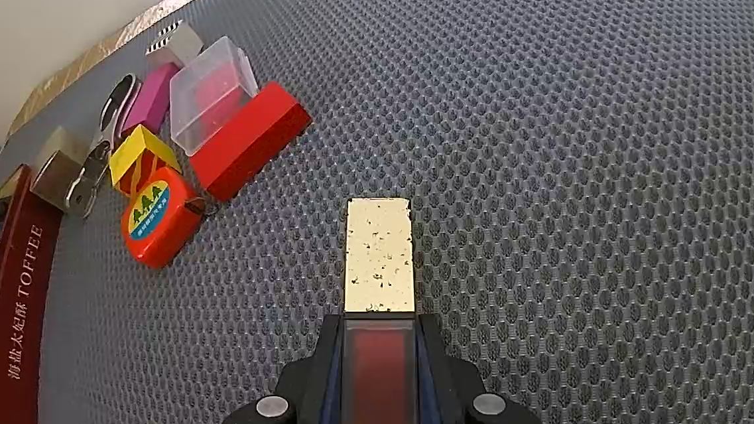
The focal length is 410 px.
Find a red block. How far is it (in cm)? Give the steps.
Position in the image: (227, 160)
Edge pixels: (201, 186), (294, 98)
Size in the image = √((294 − 201)² + (186 − 98)²) = 128 px
Real size ≈ 5.7 cm
Depth = focal length × real size ÷ size in the image = 410 × 5.7 ÷ 128 = 18.3 cm
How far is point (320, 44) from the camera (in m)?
0.211
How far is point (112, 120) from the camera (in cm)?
23.6
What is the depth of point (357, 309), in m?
0.109
